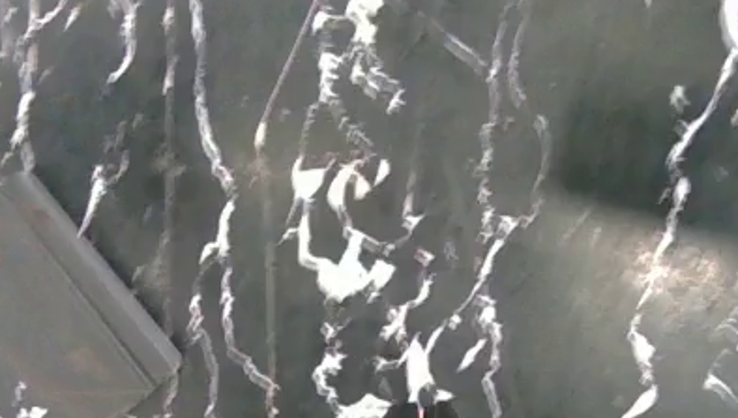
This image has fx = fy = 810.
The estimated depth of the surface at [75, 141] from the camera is twenty-eight centimetres.
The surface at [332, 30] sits twenty-three centimetres from the camera.
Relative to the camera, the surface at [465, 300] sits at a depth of twenty-three centimetres.
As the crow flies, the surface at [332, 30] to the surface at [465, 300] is eight centimetres.
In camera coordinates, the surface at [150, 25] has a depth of twenty-five centimetres.
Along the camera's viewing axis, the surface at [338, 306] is twenty-five centimetres out.
